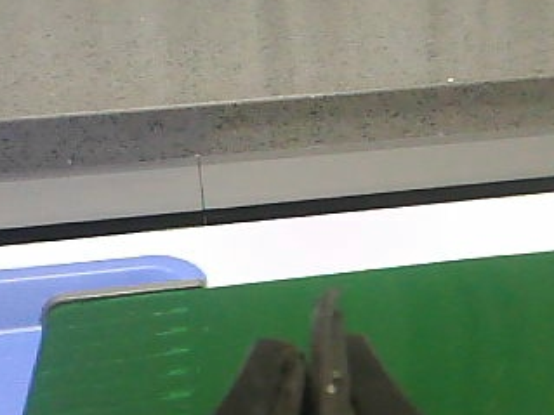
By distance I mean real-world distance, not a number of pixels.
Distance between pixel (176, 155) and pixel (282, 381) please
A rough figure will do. 49 cm
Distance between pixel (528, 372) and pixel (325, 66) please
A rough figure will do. 31 cm
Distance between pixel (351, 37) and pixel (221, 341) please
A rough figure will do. 35 cm
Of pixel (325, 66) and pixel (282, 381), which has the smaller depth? pixel (282, 381)
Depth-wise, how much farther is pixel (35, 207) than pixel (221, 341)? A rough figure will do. 20 cm
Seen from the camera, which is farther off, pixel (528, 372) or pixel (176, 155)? pixel (176, 155)
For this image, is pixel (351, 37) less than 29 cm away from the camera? no
